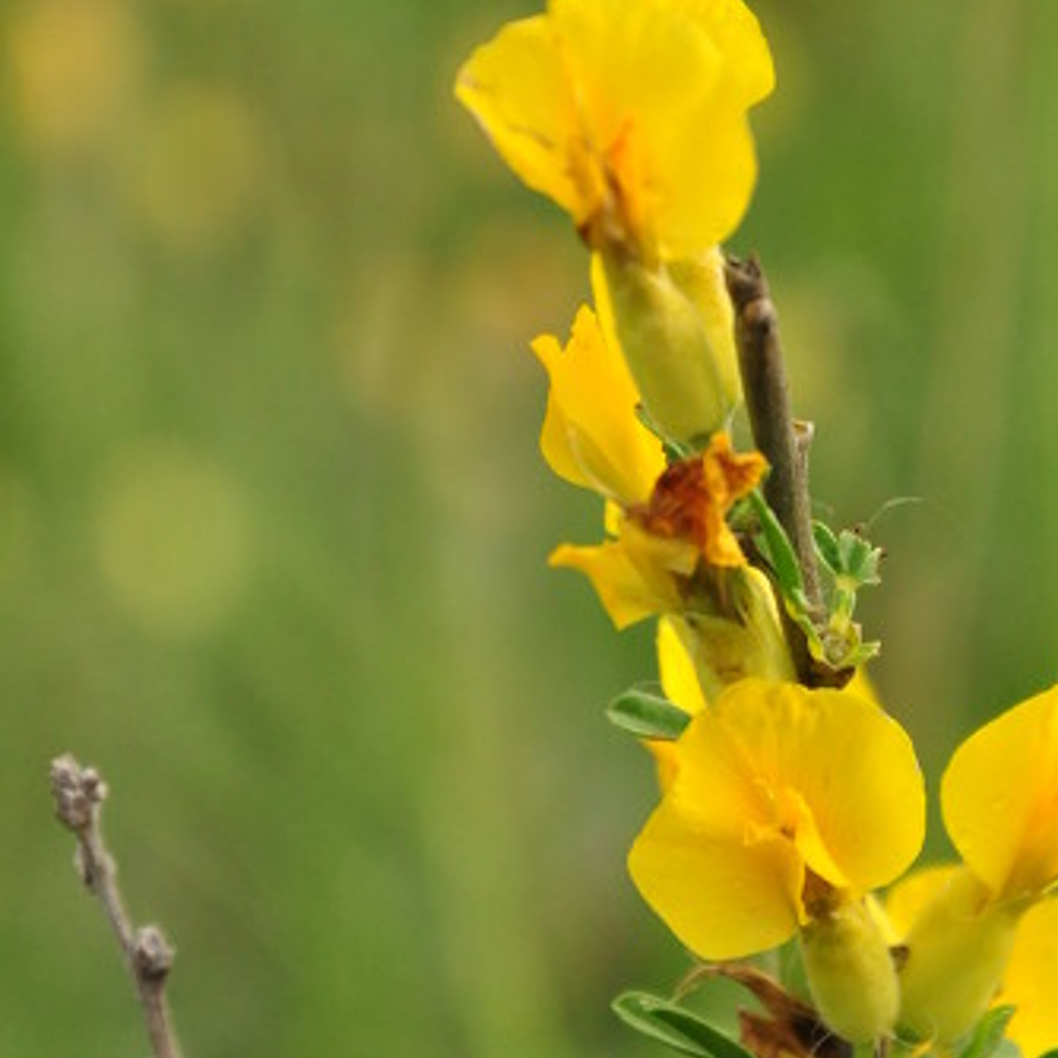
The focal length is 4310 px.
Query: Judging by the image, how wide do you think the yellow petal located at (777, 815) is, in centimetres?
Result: It's about 1.4 centimetres across.
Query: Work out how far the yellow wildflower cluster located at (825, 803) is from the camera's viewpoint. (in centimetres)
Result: That's 20.0 centimetres.
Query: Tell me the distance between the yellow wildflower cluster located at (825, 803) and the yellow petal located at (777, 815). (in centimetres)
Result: The distance is about 0.2 centimetres.
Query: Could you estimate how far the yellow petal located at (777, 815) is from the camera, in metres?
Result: 0.199 metres.
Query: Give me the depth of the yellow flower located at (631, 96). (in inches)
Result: Approximately 7.6 inches.
